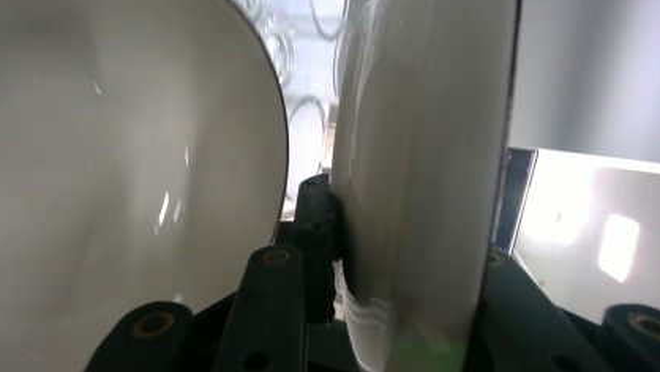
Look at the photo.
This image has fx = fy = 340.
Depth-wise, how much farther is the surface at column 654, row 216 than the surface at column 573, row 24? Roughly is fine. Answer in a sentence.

Depth-wise, the surface at column 654, row 216 exceeds the surface at column 573, row 24 by 2 ft.

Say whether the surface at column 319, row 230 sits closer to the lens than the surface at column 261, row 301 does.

No

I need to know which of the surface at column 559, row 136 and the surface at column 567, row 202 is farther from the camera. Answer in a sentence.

Between the surface at column 567, row 202 and the surface at column 559, row 136, the one that lies farther from the camera is the surface at column 567, row 202.

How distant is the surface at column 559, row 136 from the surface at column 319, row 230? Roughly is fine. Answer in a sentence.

The Euclidean distance from the surface at column 319, row 230 to the surface at column 559, row 136 measures 6 ft.

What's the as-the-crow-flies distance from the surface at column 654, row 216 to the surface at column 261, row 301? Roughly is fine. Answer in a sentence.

Taking depth into account, the surface at column 654, row 216 and the surface at column 261, row 301 are 9 ft apart.

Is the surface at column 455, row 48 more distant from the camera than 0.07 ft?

Yes

